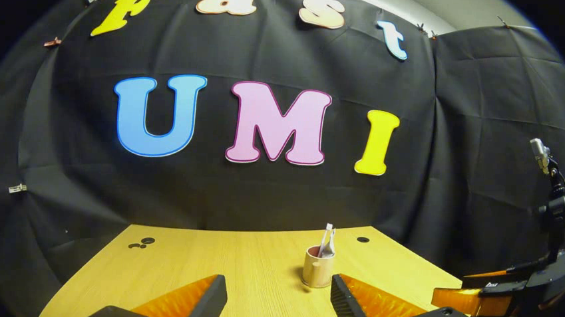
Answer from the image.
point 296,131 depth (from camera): 73.9 centimeters
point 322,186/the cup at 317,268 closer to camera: The cup at 317,268
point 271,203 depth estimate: 76.9 centimeters
